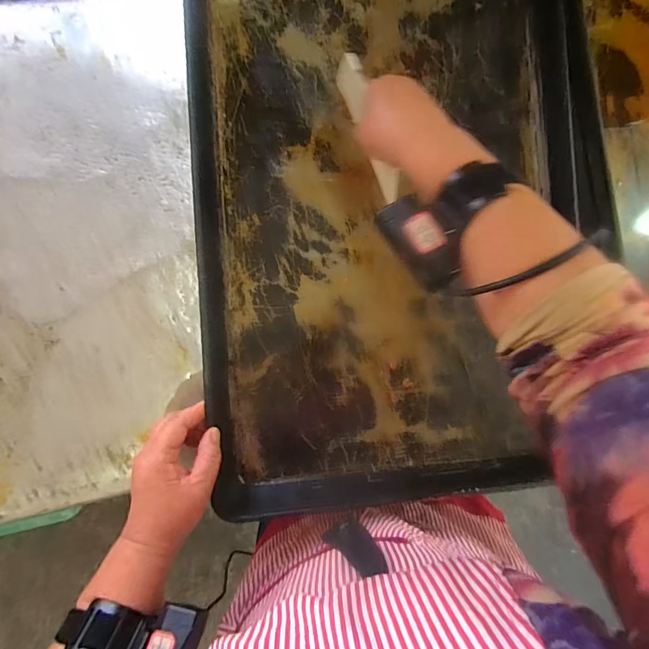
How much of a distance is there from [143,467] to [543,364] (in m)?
0.330

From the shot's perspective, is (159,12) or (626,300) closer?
(626,300)

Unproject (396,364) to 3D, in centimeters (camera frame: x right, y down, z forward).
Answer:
(8.5, 4.4, 46.5)

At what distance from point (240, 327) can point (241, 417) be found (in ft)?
0.322

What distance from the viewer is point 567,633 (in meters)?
0.181

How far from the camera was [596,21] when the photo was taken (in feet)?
1.450

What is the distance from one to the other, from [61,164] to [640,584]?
1.869ft

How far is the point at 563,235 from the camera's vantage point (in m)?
0.249

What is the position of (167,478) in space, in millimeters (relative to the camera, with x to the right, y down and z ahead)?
(-130, 129, 371)

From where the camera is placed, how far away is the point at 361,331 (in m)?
0.462

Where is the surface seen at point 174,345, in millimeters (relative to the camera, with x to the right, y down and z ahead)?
(-158, 19, 456)

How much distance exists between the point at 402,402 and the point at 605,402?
0.903ft

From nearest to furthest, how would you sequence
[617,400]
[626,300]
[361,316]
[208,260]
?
[617,400] → [626,300] → [208,260] → [361,316]

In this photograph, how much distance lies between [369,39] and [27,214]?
42.0 centimetres

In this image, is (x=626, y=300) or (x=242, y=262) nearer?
(x=626, y=300)

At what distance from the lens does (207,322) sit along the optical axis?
41.4 centimetres

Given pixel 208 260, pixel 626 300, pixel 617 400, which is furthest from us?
pixel 208 260

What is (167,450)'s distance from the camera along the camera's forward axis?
0.380 metres

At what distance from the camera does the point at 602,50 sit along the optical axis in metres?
0.439

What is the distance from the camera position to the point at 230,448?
1.499 ft

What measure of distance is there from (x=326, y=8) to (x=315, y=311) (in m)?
0.346

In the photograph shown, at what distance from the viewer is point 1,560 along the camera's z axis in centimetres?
123.8

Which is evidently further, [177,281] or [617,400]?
[177,281]
